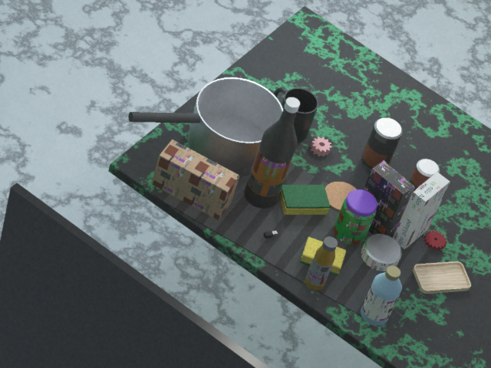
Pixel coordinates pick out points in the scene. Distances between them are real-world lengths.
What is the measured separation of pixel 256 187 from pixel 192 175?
0.15 m

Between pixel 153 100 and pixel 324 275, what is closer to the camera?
pixel 324 275

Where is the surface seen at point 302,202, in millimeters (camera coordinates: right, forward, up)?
(126, 4029, -40)

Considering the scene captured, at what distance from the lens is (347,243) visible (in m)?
4.00

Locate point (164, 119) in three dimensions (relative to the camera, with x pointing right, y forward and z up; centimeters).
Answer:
(-17.6, 396.7, 14.1)

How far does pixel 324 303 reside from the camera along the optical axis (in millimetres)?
3888

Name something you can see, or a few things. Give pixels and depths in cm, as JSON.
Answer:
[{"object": "box", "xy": [420, 210], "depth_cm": 394.7}]

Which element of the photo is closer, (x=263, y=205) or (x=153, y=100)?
(x=263, y=205)

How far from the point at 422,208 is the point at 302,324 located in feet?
2.69

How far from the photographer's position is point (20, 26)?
5.16m

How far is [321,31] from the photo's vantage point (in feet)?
14.66

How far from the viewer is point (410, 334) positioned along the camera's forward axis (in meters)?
3.88

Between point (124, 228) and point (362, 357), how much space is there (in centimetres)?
70.2

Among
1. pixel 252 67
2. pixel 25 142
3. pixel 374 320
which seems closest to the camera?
pixel 374 320

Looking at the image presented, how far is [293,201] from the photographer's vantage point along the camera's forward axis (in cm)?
402.5

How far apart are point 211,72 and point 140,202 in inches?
22.31

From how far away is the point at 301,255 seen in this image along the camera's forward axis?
12.950 ft

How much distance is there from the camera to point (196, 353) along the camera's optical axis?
3.58m
